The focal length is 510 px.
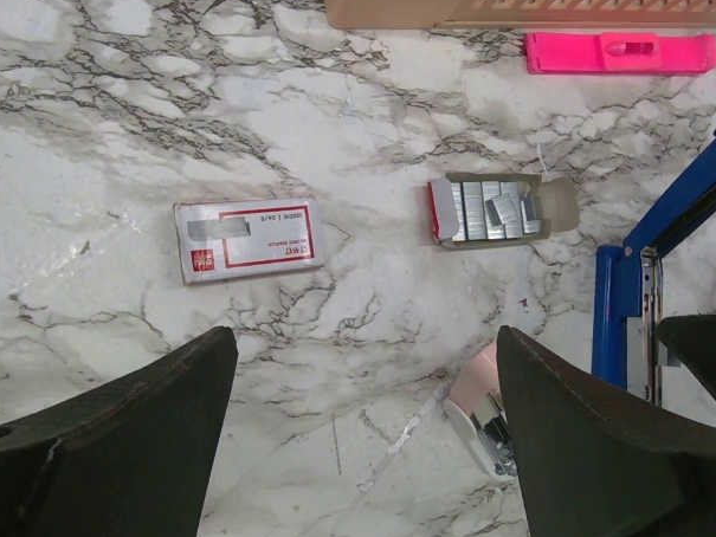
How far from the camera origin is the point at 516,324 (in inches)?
12.14

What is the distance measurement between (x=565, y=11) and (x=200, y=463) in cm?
32.8

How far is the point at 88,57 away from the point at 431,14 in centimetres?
18.1

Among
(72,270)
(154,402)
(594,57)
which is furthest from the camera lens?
(594,57)

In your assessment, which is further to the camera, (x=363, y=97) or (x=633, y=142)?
(x=633, y=142)

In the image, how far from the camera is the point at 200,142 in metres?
0.26

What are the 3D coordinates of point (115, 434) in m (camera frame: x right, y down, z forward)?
(-0.039, 0.027, 0.084)

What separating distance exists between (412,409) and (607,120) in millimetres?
236

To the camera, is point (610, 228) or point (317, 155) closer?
point (317, 155)

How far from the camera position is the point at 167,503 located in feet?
0.34

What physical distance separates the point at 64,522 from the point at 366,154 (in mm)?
243

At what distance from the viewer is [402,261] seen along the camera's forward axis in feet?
0.95

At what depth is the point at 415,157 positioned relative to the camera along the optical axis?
29.8 centimetres

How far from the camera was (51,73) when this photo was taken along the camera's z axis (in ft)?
0.81

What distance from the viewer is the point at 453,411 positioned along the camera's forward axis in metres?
0.28

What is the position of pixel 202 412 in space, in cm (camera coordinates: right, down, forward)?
(-3.6, 3.4, 12.3)

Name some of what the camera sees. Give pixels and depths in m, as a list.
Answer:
- bright-pink bar (619, 52): 0.329 m

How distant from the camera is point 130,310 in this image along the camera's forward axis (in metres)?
0.25
